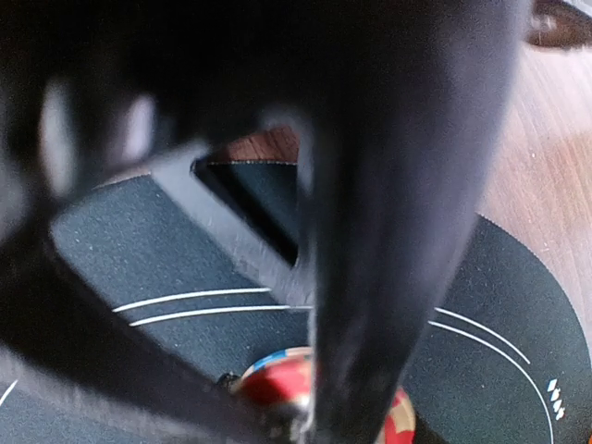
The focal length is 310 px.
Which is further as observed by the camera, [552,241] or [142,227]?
[552,241]

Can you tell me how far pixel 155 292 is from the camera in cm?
10.3

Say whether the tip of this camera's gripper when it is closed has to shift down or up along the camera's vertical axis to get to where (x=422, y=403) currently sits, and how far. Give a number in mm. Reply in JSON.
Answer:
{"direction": "down", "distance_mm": 25}

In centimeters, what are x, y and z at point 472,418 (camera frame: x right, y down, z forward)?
(8.4, 9.8, 11.7)

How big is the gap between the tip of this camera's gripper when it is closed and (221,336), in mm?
35

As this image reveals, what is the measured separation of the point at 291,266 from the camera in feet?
0.338

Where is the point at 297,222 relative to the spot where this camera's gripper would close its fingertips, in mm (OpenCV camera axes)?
(-3, -54, 22)

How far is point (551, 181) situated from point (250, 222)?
16.8cm

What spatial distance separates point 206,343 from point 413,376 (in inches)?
3.33

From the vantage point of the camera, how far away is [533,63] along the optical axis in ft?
0.492

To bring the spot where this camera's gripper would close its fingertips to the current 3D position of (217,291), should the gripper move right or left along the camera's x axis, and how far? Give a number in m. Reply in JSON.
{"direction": "left", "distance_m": 0.031}

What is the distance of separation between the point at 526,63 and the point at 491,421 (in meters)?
0.212

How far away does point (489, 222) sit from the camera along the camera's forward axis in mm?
127

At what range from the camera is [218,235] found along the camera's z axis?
0.312 feet

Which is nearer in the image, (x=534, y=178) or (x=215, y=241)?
(x=215, y=241)

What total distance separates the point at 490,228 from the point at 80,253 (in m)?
0.174

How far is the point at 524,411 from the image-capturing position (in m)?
0.122

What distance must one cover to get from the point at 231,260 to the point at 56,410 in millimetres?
107

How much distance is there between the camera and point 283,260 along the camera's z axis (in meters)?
0.102

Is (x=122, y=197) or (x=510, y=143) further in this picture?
(x=510, y=143)

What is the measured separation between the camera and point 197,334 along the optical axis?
0.104 m

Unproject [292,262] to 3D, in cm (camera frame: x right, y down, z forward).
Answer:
(-0.3, 1.4, 10.4)

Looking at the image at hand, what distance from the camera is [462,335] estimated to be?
0.393 feet

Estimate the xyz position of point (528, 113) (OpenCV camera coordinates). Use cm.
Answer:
(13.3, -6.2, 14.3)

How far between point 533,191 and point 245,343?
0.160m
